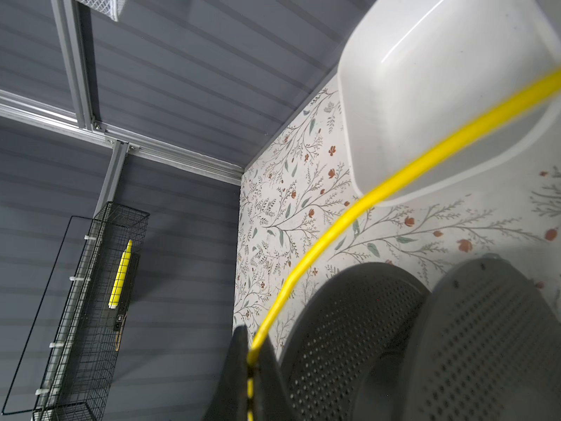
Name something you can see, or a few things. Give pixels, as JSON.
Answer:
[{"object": "yellow cable", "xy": [438, 147]}]

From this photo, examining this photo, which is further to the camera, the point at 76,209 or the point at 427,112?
the point at 76,209

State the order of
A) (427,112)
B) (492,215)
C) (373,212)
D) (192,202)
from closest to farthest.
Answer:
(492,215) → (427,112) → (373,212) → (192,202)

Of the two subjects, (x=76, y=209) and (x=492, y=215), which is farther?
(x=76, y=209)

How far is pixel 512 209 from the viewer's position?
0.723 feet

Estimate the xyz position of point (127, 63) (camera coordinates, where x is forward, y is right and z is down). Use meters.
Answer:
(0.451, -0.322, -0.289)

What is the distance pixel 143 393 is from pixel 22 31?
74.2 cm

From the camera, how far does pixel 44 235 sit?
48.3cm

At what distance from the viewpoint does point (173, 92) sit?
1.725 feet

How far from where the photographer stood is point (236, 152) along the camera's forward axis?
0.743m

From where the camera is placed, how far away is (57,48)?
0.412m

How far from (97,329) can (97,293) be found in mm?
72

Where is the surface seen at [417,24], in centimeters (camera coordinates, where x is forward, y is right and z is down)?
(31.2, 16.7, -21.7)

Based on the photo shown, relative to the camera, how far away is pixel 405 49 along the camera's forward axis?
328mm

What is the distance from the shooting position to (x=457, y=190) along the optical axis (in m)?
0.255

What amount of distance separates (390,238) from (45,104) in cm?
81.4

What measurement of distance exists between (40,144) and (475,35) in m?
0.848

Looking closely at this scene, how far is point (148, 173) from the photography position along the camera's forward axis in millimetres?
659
